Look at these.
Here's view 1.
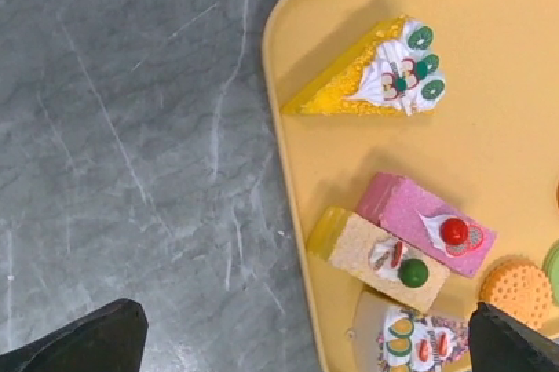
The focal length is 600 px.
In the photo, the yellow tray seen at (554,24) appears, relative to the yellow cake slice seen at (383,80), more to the right.
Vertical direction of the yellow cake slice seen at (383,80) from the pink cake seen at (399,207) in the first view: up
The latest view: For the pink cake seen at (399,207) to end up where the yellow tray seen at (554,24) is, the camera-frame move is 9.6 cm right, 10.9 cm up and 5.3 cm forward.
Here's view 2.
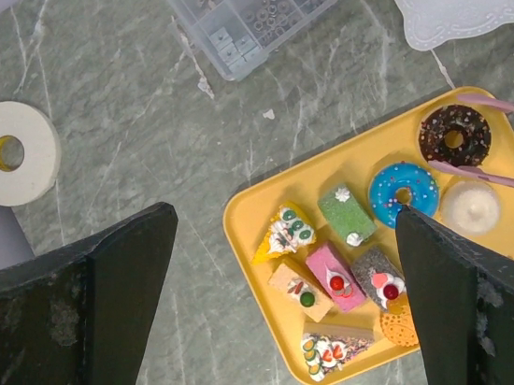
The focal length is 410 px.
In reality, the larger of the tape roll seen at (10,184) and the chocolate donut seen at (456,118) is the tape roll.
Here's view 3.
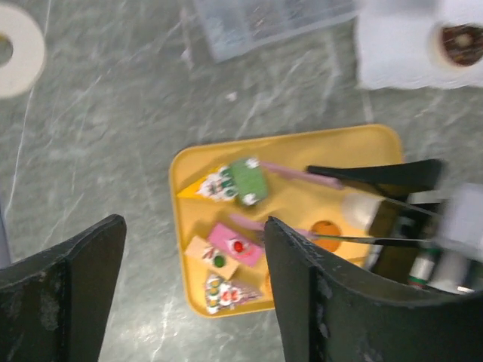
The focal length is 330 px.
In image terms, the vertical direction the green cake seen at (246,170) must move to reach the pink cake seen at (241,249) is down.
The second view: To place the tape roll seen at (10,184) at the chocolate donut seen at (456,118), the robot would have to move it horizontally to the right in the image.
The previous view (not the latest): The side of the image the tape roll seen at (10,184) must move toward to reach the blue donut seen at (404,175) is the right.
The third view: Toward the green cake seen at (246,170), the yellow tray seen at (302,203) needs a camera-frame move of 8.0 cm left, 4.3 cm up and 4.4 cm back.
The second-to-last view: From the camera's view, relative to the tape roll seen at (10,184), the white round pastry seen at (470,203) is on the right.
